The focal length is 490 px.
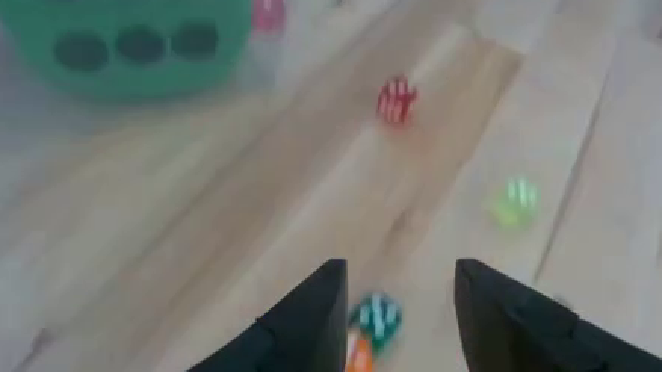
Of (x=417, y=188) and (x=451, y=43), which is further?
(x=451, y=43)

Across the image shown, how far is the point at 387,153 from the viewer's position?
0.678 feet

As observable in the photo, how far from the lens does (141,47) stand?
0.180 metres

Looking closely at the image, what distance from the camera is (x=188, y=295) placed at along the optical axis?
0.523 ft

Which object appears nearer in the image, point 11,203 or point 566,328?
point 566,328

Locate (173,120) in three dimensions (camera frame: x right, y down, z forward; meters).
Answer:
(-0.063, -0.026, 0.202)

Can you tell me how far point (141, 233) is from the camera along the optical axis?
170 millimetres

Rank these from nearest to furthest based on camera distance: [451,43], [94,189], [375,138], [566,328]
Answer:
[566,328]
[94,189]
[375,138]
[451,43]

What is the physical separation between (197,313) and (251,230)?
3.5 centimetres

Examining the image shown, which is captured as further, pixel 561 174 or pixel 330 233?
pixel 561 174

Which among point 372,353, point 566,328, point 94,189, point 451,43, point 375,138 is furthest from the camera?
point 451,43

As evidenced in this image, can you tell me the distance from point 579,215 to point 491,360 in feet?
0.462

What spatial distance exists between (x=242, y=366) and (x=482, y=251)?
0.141 metres

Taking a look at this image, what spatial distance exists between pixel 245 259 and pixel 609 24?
268mm

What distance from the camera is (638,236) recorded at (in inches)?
7.76

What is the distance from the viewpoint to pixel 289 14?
10.05 inches

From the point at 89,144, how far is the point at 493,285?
0.161 m

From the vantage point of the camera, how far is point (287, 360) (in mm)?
62

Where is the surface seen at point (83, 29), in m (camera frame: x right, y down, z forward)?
(-0.082, -0.052, 0.169)

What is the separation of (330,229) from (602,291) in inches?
4.19

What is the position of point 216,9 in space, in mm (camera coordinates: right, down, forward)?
(-41, -63, 179)

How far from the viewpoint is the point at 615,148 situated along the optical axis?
227 mm

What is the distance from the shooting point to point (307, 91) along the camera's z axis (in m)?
0.223
